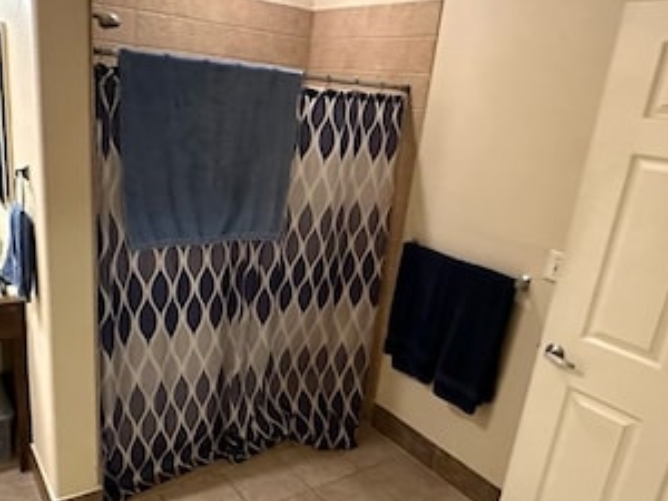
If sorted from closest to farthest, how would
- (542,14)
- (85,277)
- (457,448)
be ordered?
(85,277) < (542,14) < (457,448)

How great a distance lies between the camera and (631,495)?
5.75 ft

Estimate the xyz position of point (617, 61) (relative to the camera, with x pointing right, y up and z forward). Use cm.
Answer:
(79, 53, 173)

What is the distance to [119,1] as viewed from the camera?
2347 mm

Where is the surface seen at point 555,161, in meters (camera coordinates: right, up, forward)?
(0.75, 0.30, 2.07)

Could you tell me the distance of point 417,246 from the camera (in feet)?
8.22

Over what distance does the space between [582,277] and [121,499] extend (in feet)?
5.95

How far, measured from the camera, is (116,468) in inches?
80.8

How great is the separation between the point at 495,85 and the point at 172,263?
136 centimetres

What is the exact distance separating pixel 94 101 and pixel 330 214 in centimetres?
104

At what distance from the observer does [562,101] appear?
6.72ft

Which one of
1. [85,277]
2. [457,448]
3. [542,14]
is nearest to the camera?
[85,277]

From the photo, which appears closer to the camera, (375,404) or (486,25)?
(486,25)

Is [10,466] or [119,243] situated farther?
[10,466]

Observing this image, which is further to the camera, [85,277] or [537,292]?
[537,292]

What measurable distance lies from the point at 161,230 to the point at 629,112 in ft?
4.82

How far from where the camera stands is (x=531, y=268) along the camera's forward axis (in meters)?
2.17

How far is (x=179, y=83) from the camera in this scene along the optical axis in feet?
5.95

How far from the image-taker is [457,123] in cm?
236

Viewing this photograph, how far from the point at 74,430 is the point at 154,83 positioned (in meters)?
1.19

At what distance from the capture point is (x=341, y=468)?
2506 millimetres

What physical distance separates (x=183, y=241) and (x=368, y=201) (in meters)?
0.85

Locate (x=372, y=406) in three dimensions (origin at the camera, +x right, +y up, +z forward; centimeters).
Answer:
(18, -79, 284)
